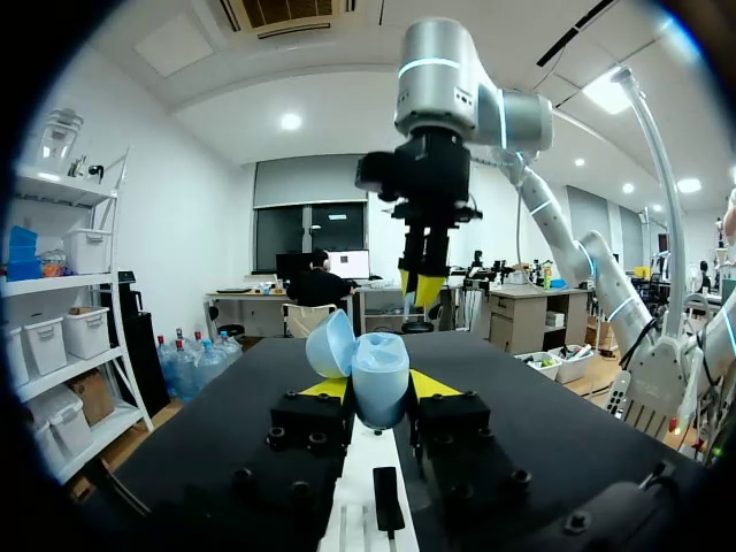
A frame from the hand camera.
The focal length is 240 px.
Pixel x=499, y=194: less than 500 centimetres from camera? Yep.
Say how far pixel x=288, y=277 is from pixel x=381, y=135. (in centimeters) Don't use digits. One hundred ninety-four centimetres.
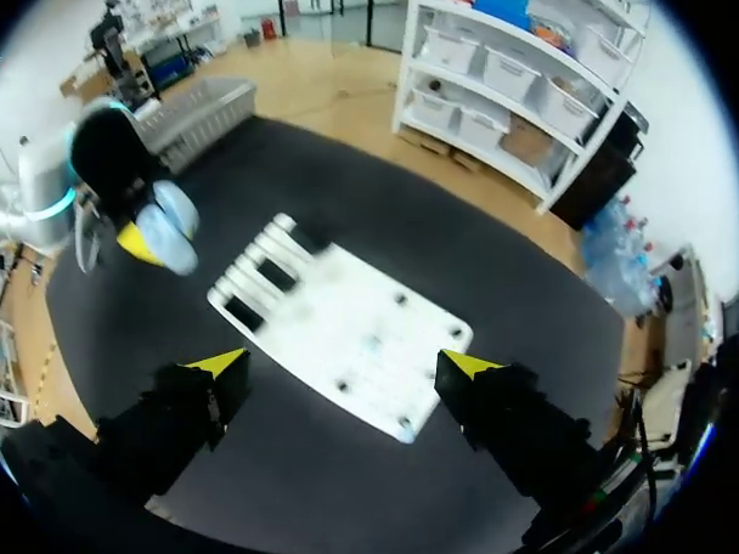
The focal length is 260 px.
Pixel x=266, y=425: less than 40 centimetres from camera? Yep.
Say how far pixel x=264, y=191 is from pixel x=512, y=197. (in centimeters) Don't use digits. One hundred fifty-six centimetres.
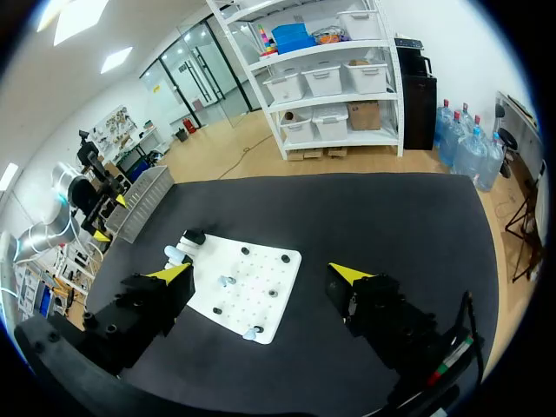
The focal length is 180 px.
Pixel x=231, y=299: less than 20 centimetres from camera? Nope.
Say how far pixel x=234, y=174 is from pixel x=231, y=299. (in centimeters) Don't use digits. One hundred eighty-four centimetres.
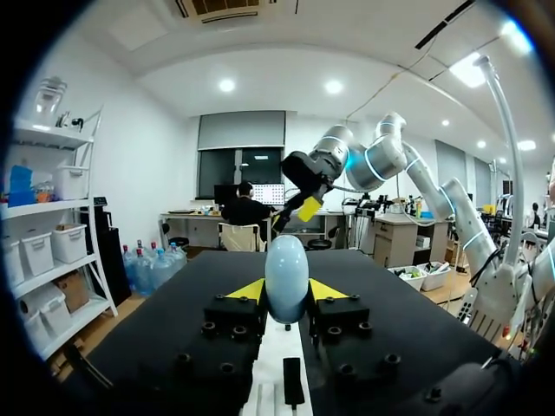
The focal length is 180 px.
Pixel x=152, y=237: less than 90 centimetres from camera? Nope.
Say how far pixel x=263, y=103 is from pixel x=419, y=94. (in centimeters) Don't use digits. Two hundred forty centimetres.
